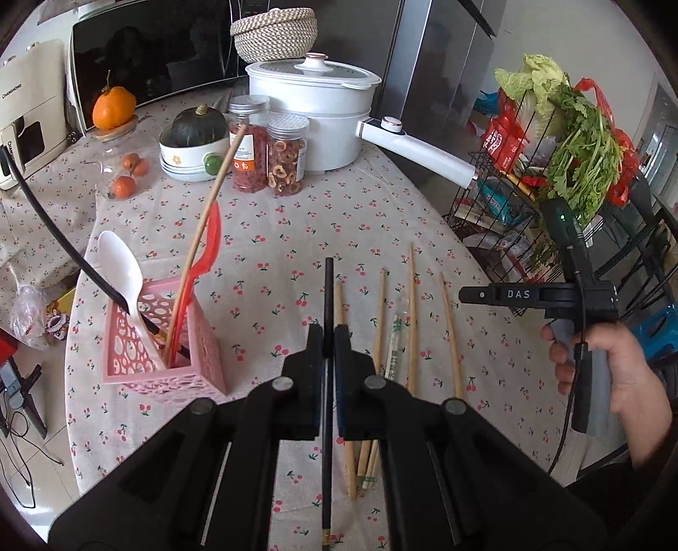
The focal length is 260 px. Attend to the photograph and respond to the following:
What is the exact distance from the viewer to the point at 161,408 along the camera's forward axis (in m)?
0.185

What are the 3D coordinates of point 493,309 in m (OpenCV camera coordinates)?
(0.228, 0.058, 0.302)

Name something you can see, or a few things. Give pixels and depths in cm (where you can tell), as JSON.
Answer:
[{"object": "orange", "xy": [114, 108]}, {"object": "wooden chopstick", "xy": [211, 198]}, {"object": "black chopstick", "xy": [328, 292], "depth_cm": 14.5}, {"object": "pink perforated basket", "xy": [198, 352], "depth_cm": 14.3}, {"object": "squash", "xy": [195, 135], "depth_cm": 34.2}, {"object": "white spoon", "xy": [123, 271], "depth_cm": 14.5}]

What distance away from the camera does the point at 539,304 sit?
152 millimetres

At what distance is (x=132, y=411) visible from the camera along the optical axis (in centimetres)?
17.3

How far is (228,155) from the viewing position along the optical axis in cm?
13.7

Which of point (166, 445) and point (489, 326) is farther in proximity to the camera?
point (489, 326)

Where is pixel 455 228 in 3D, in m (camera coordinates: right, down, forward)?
(0.300, -0.089, 0.556)

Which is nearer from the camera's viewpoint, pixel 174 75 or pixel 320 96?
pixel 320 96

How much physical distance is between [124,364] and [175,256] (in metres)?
0.182

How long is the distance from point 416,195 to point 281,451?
44.7cm

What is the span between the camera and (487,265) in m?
0.501

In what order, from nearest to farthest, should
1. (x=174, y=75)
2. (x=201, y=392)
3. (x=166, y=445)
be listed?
(x=166, y=445)
(x=201, y=392)
(x=174, y=75)

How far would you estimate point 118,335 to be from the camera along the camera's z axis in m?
0.142

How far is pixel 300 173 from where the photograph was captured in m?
0.373

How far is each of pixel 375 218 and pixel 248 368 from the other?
0.915 feet

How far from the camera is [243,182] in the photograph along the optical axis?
374mm

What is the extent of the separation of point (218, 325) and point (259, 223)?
0.157 metres
